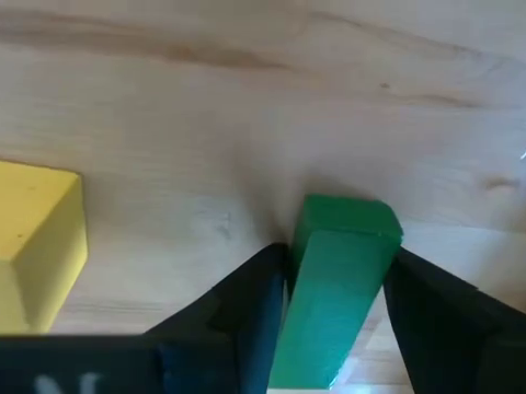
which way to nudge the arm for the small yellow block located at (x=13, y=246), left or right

Left.

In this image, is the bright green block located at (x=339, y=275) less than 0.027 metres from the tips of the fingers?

Yes.

